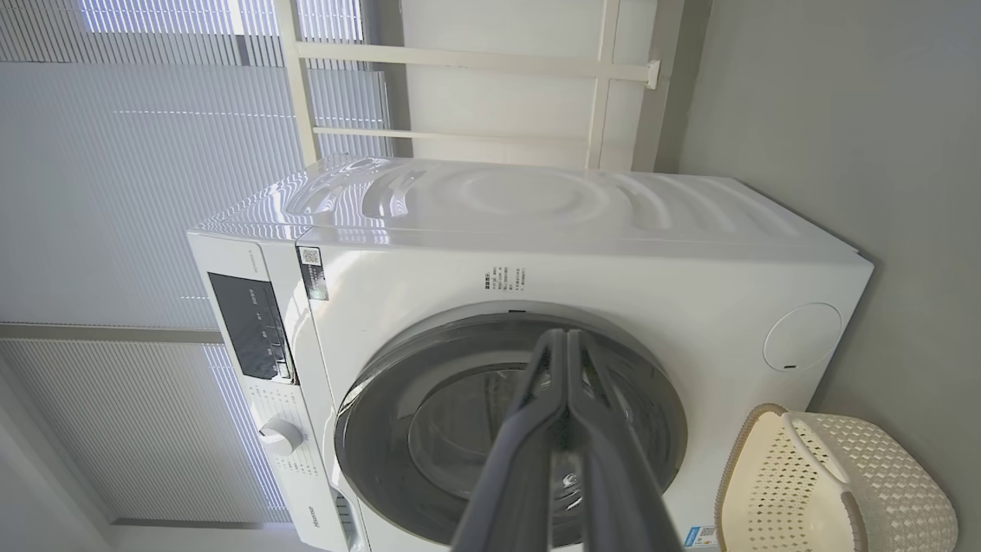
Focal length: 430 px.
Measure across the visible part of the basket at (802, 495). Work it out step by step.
Actual size: about 26.8 cm
Edges: (717, 495), (945, 495)
Size in pixels = 945 - 717 = 228 px
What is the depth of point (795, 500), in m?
0.602
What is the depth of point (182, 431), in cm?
162.4
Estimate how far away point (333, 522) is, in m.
0.685
